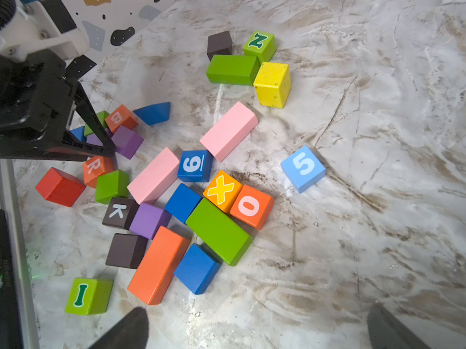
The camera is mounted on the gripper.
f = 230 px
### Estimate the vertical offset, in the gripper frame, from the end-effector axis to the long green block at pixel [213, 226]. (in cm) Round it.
It's 3 centimetres down in the gripper's frame.

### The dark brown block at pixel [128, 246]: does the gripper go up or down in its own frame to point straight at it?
You'd move down.

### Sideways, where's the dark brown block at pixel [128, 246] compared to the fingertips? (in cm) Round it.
Approximately 13 centimetres to the left.

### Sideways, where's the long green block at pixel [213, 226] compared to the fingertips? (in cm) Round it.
Approximately 4 centimetres to the left.

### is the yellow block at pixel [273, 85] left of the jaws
Nope.

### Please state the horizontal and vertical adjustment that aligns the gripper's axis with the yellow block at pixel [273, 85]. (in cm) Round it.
Shift 1 centimetre to the right and 7 centimetres up.

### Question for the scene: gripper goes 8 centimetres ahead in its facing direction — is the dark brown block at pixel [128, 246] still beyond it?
Yep.

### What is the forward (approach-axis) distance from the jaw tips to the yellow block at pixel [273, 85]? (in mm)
Roughly 181 millimetres ahead of the tips.

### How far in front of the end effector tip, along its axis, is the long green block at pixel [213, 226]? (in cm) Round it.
11 centimetres or so.

